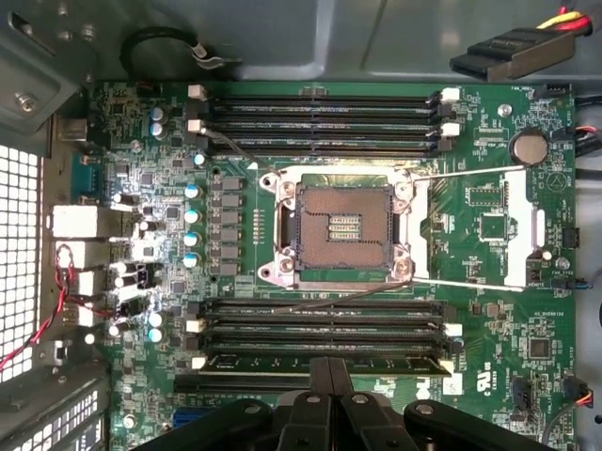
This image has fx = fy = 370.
**Does the square metal CPU socket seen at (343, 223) measure less than 6in in width? Return a boolean.**
True

**Which side is the metal grille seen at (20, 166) on compared to the square metal CPU socket in the image, right or left?**
Left.

